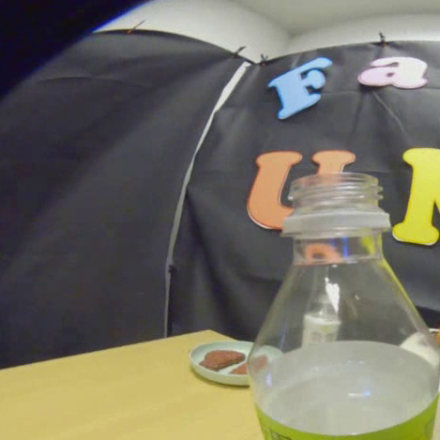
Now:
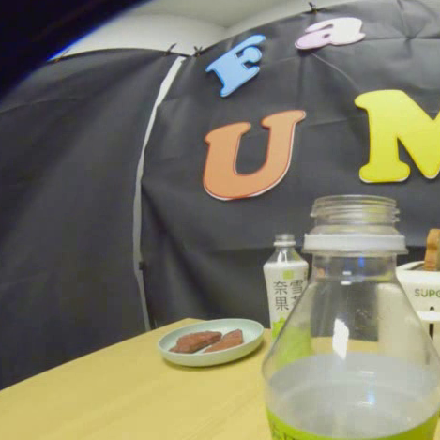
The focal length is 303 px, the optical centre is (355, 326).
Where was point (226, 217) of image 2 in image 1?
[263, 244]
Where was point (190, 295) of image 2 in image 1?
[215, 310]
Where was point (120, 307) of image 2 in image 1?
[144, 306]
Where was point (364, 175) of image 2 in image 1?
[396, 233]
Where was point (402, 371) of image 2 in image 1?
moved
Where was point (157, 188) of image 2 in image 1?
[201, 197]
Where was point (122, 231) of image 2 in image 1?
[158, 232]
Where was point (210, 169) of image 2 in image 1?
[256, 193]
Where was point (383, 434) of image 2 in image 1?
moved
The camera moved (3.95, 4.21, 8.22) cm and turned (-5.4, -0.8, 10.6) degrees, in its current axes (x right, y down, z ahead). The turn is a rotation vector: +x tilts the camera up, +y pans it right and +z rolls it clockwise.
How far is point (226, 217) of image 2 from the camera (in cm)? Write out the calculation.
Same point in image 1: (263, 244)
Lens distortion: too large to triangulate
Depth by eye ≈ 67.2 cm
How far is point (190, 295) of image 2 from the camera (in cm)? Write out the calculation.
Same point in image 1: (215, 310)
Lens distortion: too large to triangulate
Depth by eye ≈ 76.3 cm
